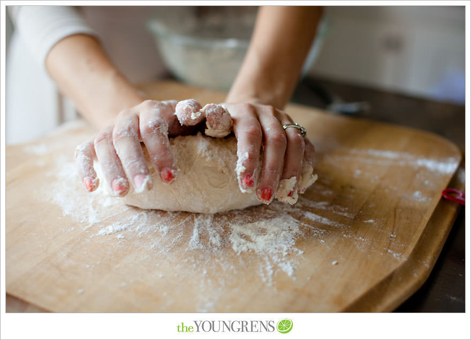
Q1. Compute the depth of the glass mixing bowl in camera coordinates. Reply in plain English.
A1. Close to 35.1 inches.

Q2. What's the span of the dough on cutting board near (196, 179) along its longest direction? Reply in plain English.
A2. Maybe 8.3 inches.

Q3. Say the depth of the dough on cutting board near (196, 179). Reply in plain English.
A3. Depth: 25.7 inches.

